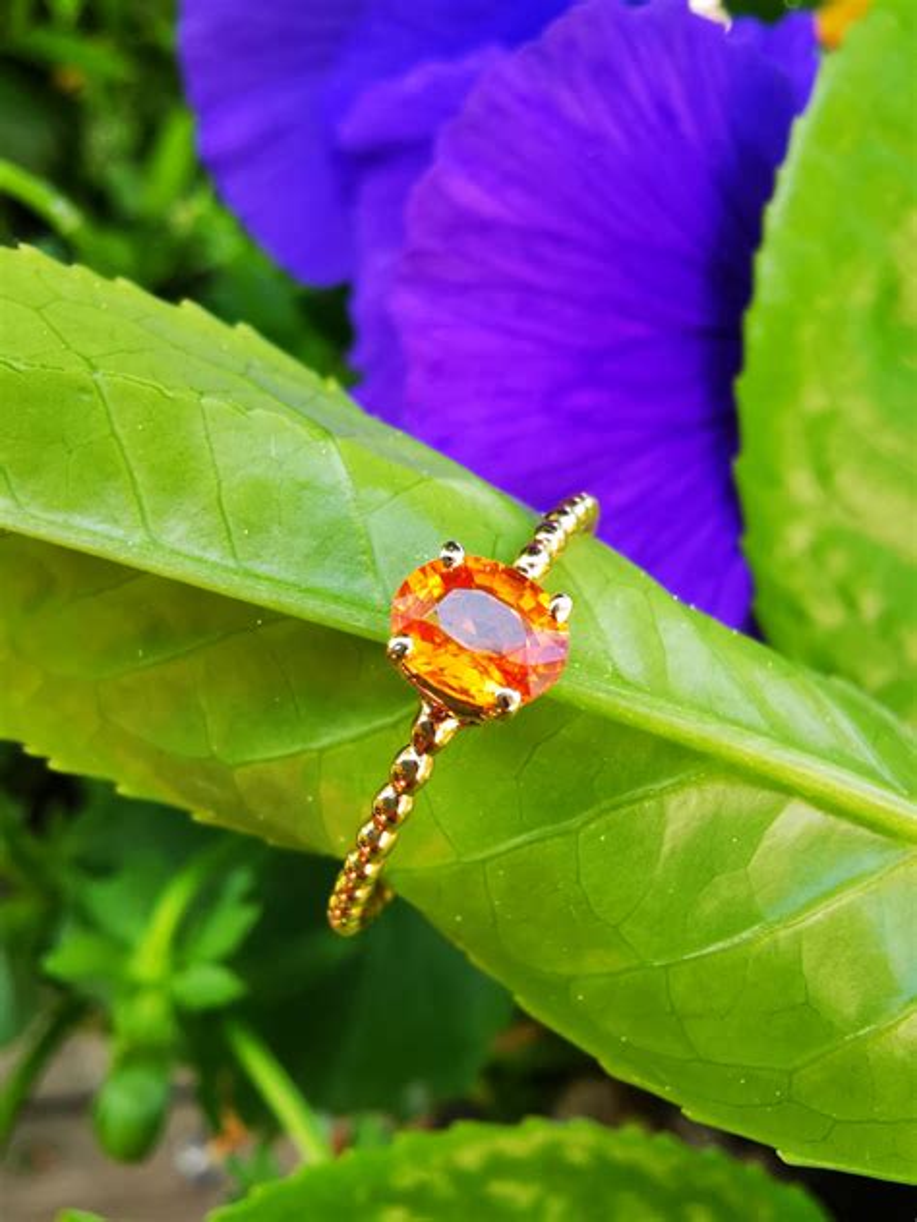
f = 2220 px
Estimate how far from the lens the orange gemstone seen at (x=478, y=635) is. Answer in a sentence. The camera is 9.4 centimetres from the orange gemstone seen at (x=478, y=635).
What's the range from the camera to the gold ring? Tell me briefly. 9.0 centimetres, roughly.
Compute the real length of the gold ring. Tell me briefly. About 2.0 centimetres, I think.
